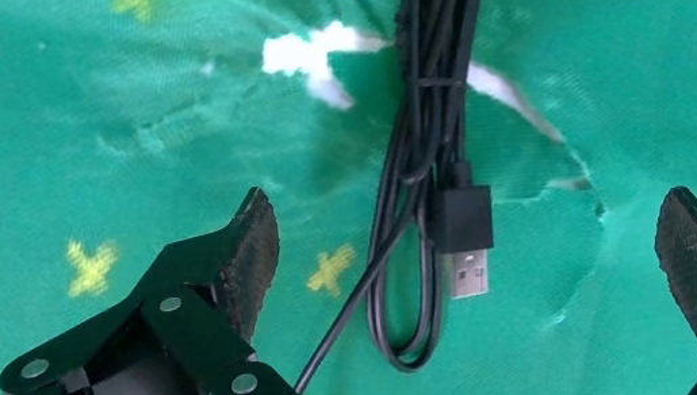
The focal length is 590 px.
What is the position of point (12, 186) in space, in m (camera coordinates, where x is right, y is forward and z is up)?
(-0.078, 0.149, 0.003)

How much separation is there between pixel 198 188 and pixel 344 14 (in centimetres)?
5.9

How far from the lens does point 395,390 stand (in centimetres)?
17.6

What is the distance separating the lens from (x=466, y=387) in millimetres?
180

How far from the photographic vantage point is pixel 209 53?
0.495ft

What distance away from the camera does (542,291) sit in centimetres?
17.9

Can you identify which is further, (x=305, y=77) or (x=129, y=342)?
(x=305, y=77)

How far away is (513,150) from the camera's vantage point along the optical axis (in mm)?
170

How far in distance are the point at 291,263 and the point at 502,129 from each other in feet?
0.232

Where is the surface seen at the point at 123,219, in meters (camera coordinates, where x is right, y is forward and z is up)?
(-0.055, 0.154, -0.005)

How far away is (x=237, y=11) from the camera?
5.92 inches

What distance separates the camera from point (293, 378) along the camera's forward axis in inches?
6.67

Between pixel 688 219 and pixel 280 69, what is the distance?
0.345 ft

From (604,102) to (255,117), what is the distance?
104 mm

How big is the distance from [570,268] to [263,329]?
0.094 meters

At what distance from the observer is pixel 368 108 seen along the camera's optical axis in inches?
6.30

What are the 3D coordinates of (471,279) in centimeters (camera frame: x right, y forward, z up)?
(3.3, 15.7, -2.2)

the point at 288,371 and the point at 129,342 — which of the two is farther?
the point at 288,371

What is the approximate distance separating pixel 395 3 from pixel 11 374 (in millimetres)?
117

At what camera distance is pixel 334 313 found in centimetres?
16.8

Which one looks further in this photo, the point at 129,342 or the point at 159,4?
the point at 159,4
